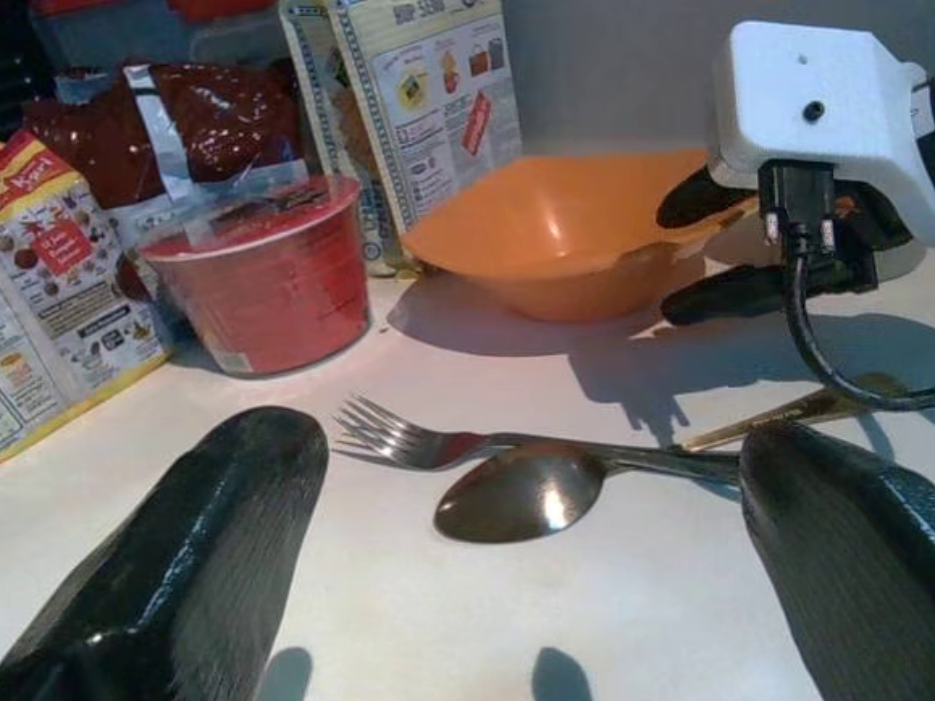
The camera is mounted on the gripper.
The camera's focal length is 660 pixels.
**If I flick the red cup sideways toward whichever left-or-right border of the image is closest, does it go left or right?**
Left

**If the image were rotated 180 degrees, which side would the red cup be on, left or right?**
Right

